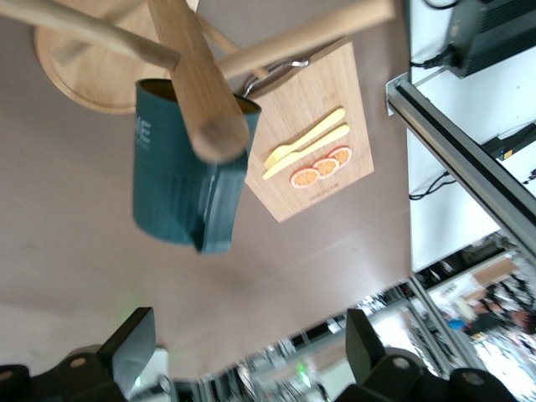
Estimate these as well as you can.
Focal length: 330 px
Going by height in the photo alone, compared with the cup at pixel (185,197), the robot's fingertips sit lower.
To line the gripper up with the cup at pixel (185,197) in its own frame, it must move 6.4cm up.
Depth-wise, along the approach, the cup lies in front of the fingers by 3.3cm.
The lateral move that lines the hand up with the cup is 4.0cm left.
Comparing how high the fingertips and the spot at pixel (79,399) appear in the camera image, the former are higher.
